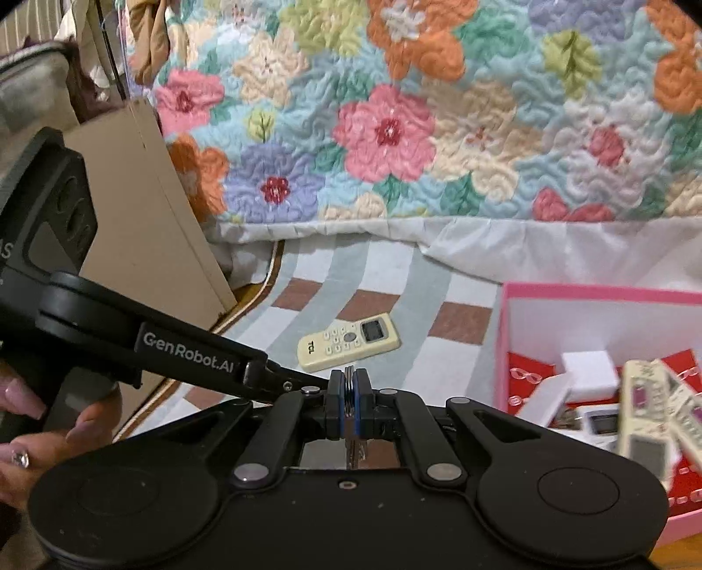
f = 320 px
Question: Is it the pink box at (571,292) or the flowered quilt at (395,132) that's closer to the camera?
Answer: Should be the pink box.

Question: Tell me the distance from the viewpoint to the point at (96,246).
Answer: 32.6 centimeters.

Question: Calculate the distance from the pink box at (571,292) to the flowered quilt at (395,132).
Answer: That's roughly 30.7 centimeters.

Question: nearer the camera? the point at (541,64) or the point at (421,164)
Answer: The point at (541,64) is nearer.

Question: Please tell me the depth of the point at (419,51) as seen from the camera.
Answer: I'd say 28.0 centimeters.

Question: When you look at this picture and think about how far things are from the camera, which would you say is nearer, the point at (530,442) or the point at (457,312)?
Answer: That's the point at (530,442).

